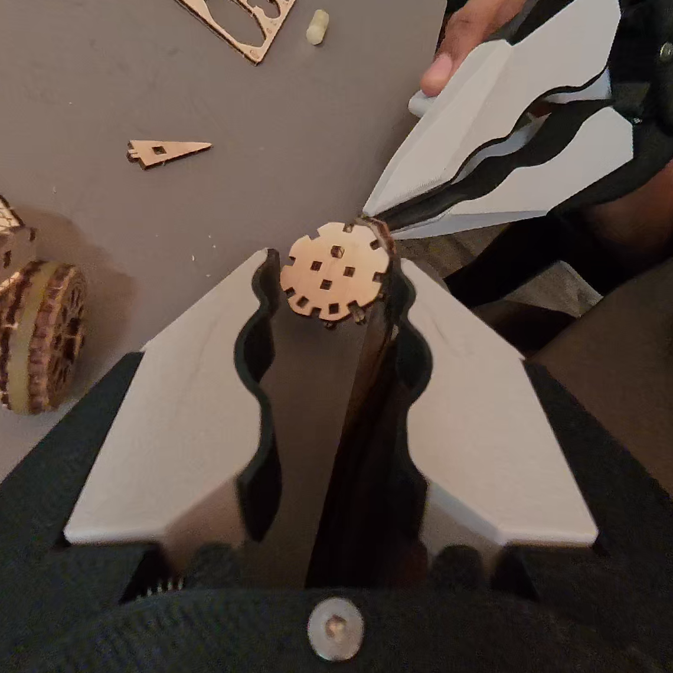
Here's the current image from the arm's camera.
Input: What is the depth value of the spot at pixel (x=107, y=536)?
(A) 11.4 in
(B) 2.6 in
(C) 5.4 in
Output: B
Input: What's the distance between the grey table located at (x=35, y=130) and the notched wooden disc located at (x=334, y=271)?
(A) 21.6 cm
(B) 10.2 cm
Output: B
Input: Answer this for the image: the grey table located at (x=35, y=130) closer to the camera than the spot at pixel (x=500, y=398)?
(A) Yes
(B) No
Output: B
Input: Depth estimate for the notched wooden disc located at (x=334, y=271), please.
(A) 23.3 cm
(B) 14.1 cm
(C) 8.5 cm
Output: B
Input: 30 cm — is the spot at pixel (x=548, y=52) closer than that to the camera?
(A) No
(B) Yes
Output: B
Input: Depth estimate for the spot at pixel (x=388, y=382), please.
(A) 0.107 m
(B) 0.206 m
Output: B
